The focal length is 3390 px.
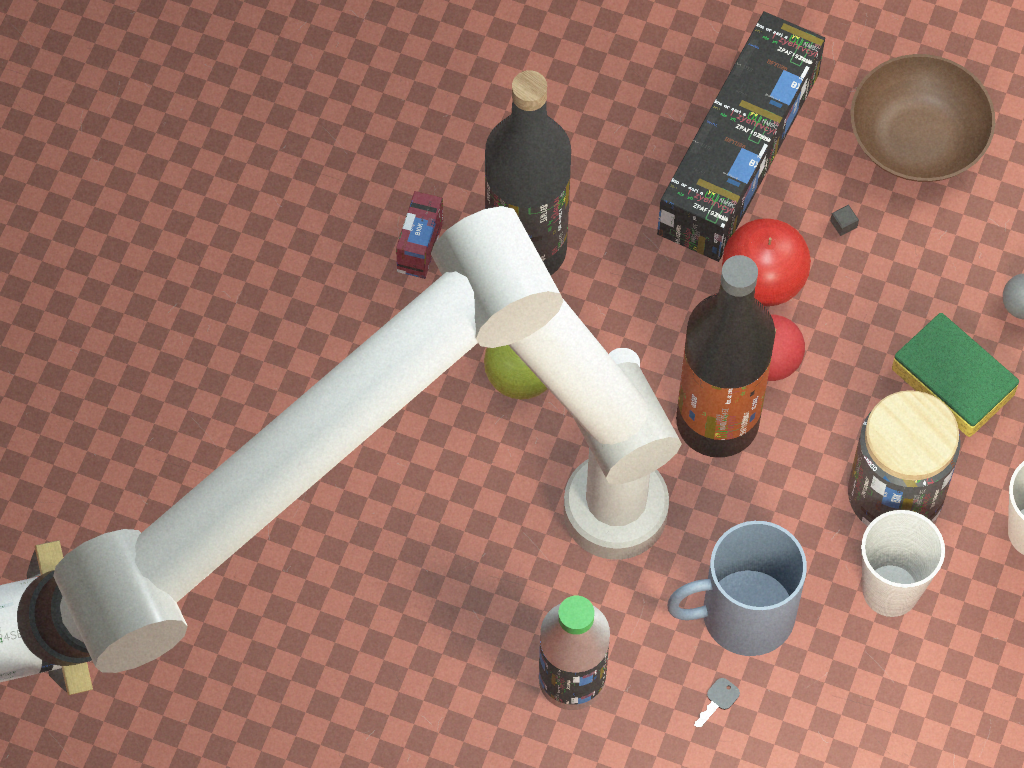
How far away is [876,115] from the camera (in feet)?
10.52

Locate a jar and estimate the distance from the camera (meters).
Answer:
(904, 457), 2.920 meters

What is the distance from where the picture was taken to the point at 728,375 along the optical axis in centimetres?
291.0

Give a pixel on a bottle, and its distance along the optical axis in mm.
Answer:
[531, 169], 2959 mm

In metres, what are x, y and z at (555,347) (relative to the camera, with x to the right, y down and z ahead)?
(0.033, -0.028, 2.590)

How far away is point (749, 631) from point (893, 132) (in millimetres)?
549

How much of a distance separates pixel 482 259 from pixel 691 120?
0.79 metres

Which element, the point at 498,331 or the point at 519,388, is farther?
the point at 519,388

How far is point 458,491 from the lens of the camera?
3055 mm

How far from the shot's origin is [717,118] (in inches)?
123.42

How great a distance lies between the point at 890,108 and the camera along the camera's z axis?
10.549ft

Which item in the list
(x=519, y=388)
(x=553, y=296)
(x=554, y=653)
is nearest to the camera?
(x=553, y=296)

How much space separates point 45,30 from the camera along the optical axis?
3252 millimetres

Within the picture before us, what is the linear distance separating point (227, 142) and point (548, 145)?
39.2 centimetres

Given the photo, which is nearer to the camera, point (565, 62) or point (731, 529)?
point (731, 529)

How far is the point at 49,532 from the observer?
119.54 inches

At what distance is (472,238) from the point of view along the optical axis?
2473 millimetres

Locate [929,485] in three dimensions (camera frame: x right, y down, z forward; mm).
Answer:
(361, 88, 2933)

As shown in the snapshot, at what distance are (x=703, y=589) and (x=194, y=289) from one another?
574 mm
